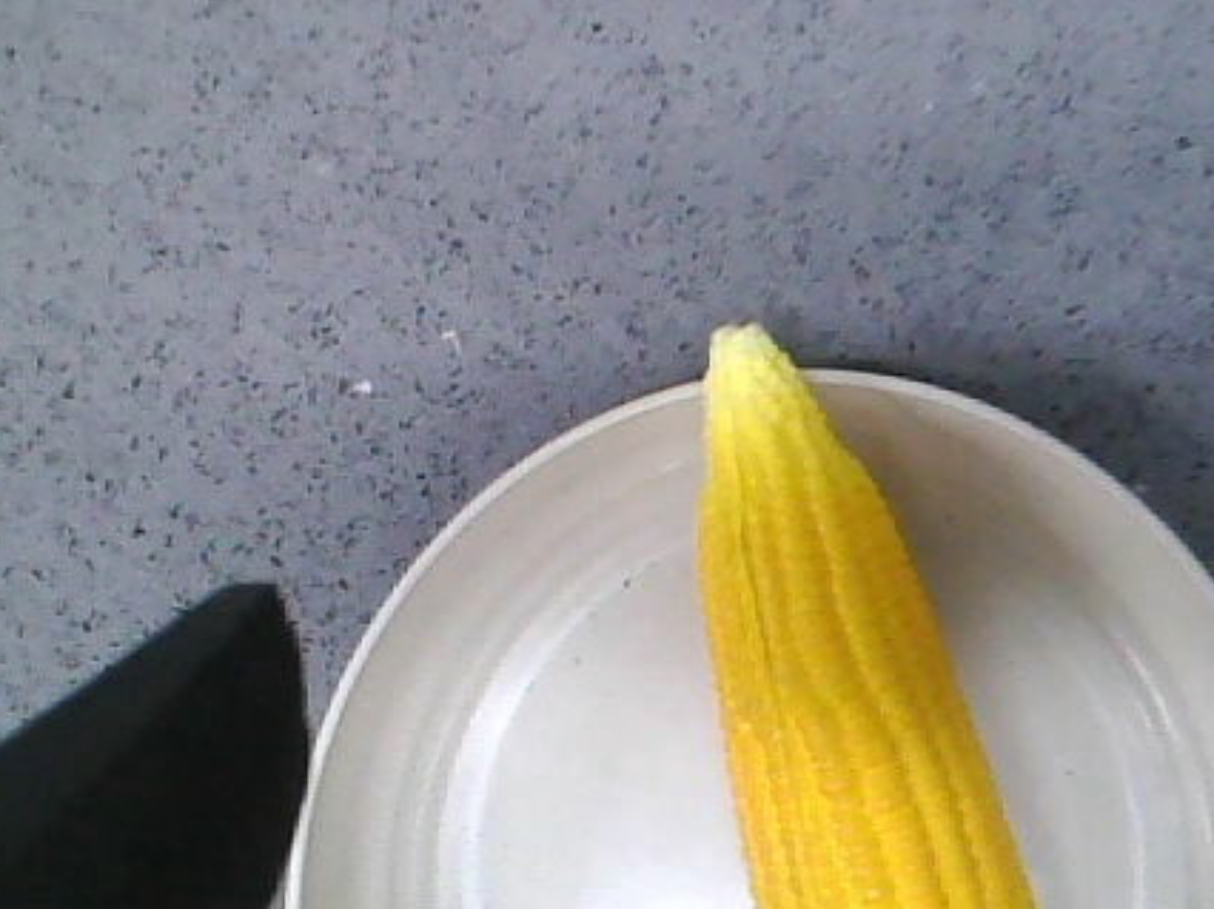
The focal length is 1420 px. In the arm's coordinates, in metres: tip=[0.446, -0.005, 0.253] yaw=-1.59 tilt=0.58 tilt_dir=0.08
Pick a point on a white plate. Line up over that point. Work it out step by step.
White plate: pixel (520, 876)
Where the gripper would land: (833, 627)
Error right in the image ~ -0.065 m
Error up in the image ~ -0.050 m
Image right, in the arm's axes = (cos(yaw), sin(yaw)) = (cos(-1.59), sin(-1.59)) = (-0.019, -1.000)
Image up, in the arm's axes = (-sin(yaw), cos(yaw)) = (1.000, -0.019)
Move = error right * image right + error up * image up = -0.065 * (-0.019, -1.000) + (-0.050) * (1.000, -0.019) = (-0.049, 0.066) m
Target = tip + move = (0.446, -0.005) + (-0.049, 0.066) = (0.397, 0.061) m
Distance to move = sqrt((-0.049)**2 + 0.066**2) = 0.082 m
Lined up already (within 0.02 m)? 0.082 >= 0.02, so no
